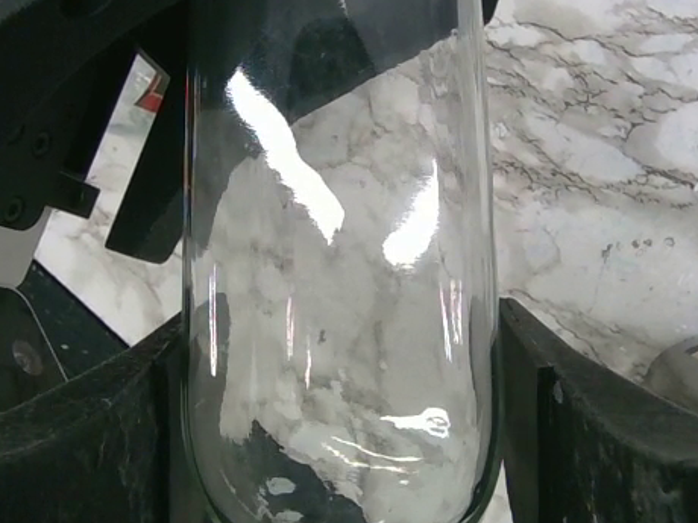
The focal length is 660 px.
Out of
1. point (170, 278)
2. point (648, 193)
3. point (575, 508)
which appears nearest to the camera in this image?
point (575, 508)

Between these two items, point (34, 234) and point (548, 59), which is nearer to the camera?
point (34, 234)

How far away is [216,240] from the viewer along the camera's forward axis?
0.381ft

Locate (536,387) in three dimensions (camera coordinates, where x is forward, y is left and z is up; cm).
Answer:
(9.3, -2.7, -1.8)

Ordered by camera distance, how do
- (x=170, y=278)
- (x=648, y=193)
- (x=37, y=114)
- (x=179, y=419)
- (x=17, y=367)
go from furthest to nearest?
(x=170, y=278) → (x=648, y=193) → (x=17, y=367) → (x=37, y=114) → (x=179, y=419)

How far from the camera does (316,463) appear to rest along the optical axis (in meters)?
0.11

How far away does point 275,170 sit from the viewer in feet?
0.38

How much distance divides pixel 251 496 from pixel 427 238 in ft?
0.17

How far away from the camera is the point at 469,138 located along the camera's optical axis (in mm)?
118

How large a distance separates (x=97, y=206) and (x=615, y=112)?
375 mm

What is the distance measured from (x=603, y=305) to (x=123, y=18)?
34.6cm

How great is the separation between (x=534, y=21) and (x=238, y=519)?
37.9cm

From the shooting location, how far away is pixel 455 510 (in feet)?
0.36

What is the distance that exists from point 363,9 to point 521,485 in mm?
85

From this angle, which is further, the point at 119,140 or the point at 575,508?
the point at 119,140

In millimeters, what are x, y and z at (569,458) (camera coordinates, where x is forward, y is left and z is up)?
(77, -26, -23)

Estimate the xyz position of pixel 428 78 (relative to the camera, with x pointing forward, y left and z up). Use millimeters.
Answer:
(116, -14, 33)

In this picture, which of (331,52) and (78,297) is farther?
(78,297)

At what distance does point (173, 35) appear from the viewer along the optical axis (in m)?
0.16

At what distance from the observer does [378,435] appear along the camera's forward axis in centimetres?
10.9

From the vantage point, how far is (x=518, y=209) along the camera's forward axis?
0.41 m

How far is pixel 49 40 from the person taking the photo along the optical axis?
0.10m

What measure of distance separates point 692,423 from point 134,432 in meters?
0.07
